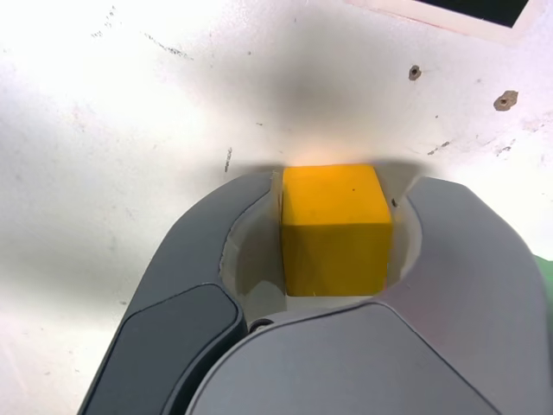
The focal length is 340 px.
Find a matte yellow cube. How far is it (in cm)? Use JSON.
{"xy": [337, 220], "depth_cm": 11.7}
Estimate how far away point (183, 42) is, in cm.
12.1
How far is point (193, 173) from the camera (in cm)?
15.5
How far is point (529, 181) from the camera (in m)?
0.150
